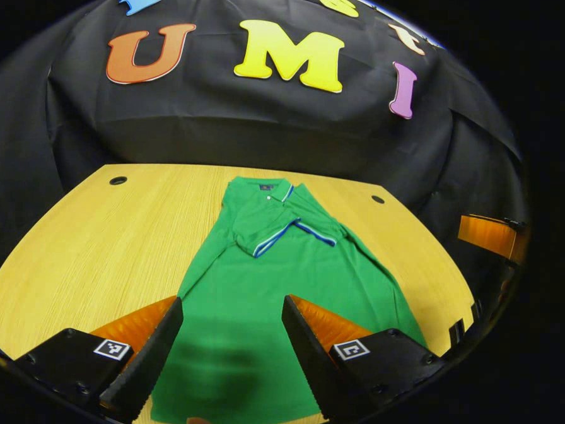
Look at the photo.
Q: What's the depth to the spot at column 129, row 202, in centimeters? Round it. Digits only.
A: 34
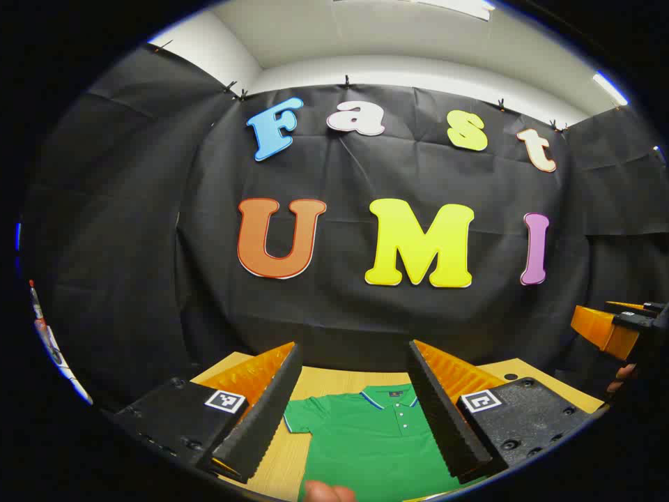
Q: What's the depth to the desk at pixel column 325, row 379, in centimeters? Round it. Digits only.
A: 54
